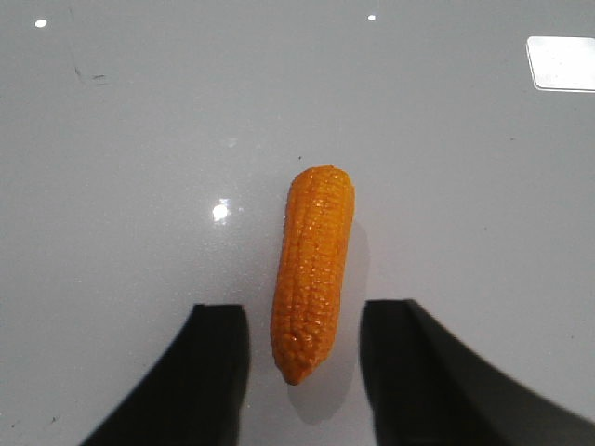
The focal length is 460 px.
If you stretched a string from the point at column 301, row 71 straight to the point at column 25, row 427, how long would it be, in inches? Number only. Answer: 12.8
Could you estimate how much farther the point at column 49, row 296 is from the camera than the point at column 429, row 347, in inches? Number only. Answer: 8.1
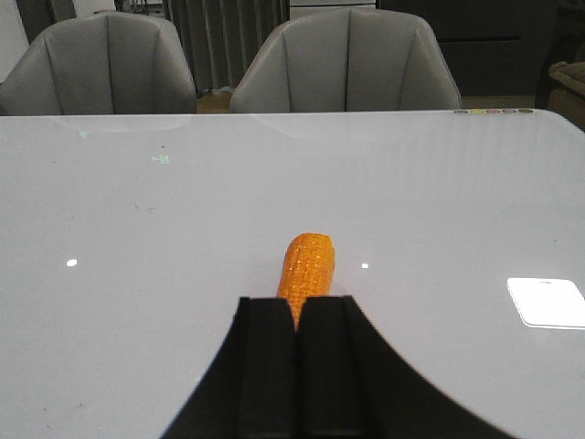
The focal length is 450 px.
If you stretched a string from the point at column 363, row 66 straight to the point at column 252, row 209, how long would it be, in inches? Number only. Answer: 23.3
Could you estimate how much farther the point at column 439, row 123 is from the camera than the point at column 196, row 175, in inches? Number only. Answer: 5.9
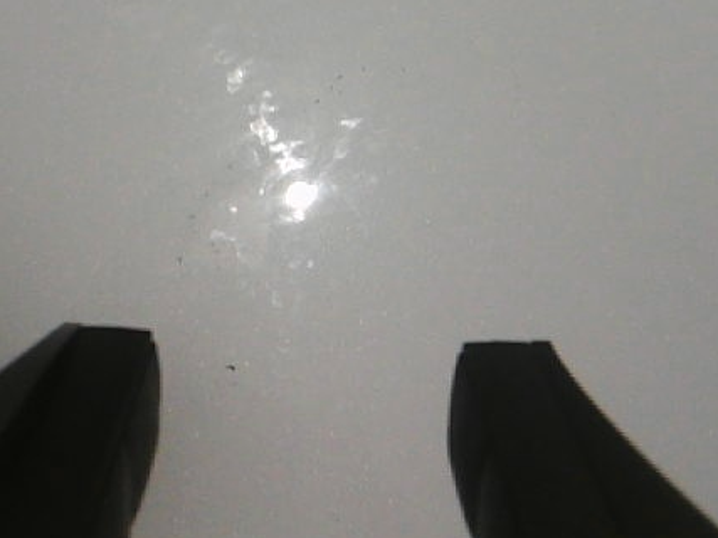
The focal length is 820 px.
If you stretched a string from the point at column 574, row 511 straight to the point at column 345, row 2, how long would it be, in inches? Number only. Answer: 14.0
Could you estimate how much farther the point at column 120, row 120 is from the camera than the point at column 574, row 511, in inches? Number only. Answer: 11.2
